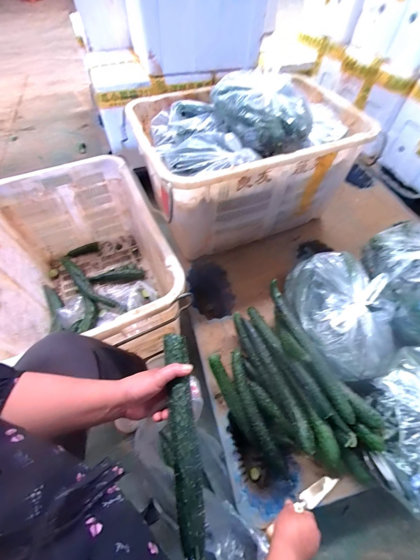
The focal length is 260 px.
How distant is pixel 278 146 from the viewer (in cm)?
72.5

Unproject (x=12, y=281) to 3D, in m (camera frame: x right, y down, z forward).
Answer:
(-0.578, 0.004, 0.769)

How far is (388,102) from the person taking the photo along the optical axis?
1.17 m

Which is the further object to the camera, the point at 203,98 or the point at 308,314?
the point at 203,98

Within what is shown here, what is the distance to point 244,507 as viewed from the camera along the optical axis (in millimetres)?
551

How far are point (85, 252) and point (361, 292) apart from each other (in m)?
1.03

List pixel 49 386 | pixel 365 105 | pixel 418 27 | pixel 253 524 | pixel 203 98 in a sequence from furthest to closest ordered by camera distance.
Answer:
pixel 365 105 → pixel 418 27 → pixel 203 98 → pixel 253 524 → pixel 49 386

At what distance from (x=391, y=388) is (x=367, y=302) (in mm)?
208

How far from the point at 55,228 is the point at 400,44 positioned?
1584 millimetres

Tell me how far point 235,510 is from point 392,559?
428 millimetres

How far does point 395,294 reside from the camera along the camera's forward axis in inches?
26.99

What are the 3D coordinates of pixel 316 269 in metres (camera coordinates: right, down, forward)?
(0.299, -0.030, 0.736)

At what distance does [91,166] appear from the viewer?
2.997 ft

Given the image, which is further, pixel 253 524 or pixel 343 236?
pixel 343 236

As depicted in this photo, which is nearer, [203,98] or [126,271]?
[203,98]

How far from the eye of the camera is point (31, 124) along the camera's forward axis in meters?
1.58

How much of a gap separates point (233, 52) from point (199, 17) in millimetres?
192

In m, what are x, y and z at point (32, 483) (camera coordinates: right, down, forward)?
(-0.145, 0.166, 0.214)

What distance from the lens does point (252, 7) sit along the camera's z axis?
95.0cm

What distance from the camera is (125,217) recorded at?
3.654ft

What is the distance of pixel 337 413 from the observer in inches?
21.93

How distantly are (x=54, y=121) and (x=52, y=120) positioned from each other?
0.042 ft

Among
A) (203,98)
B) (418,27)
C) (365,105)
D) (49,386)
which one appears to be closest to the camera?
(49,386)
